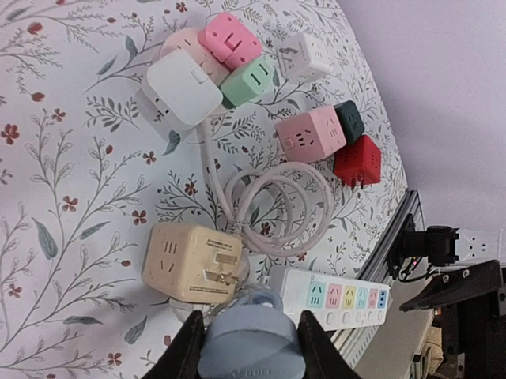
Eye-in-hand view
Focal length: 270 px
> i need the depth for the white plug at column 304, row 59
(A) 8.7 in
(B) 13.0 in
B
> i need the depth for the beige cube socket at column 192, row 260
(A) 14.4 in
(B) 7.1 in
B
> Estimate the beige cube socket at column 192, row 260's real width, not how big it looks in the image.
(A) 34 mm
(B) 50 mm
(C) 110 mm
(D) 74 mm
D
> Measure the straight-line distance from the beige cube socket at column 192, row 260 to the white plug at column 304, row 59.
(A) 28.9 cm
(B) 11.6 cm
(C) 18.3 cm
A
